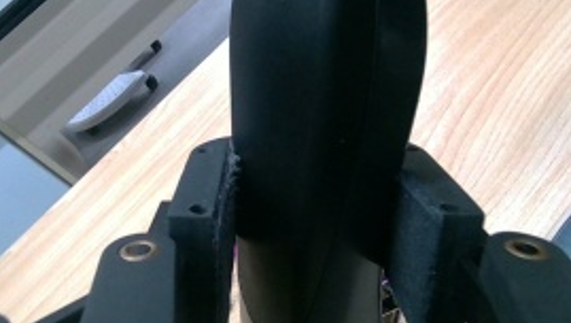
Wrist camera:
depth reading for pixel (x=153, y=75) ... 81.5 inches
pixel (x=54, y=128) distance from lens ... 56.1 inches
pixel (x=527, y=58) depth value ... 13.1 inches
